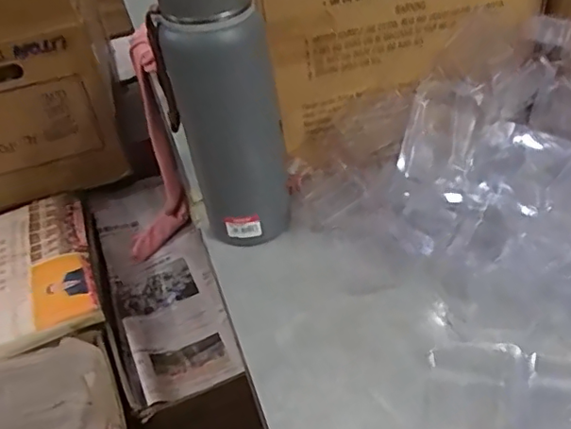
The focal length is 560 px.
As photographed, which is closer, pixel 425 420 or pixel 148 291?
pixel 425 420

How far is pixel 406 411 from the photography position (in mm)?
404

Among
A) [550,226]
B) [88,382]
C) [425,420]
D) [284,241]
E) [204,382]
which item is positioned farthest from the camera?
[88,382]

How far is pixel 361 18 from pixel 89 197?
2.851 feet

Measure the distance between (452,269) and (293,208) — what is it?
0.535 ft

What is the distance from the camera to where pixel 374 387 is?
421 millimetres

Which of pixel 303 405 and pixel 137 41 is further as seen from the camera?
pixel 137 41

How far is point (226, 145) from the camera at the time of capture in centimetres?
55.8

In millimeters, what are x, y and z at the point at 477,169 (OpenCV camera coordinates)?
(171, -40, 493)

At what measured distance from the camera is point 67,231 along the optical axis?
3.474 ft

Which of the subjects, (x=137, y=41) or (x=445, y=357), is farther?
(x=137, y=41)

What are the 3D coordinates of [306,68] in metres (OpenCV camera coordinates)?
(0.021, -0.140, 0.541)

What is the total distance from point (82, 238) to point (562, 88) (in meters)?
0.84

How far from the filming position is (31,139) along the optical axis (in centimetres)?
113.6

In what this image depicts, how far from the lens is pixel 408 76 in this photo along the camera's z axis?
22.51 inches

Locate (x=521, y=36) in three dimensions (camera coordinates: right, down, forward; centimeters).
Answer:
(21.0, -15.8, 48.7)

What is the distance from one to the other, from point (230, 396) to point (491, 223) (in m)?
0.53

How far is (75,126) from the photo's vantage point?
1.13 m

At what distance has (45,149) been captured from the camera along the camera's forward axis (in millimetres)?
1154

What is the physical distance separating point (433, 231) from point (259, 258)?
165 mm

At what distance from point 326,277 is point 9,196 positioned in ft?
2.87

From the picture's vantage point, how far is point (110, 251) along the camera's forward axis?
1139mm

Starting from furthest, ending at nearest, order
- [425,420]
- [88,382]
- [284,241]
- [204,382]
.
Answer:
[88,382], [204,382], [284,241], [425,420]
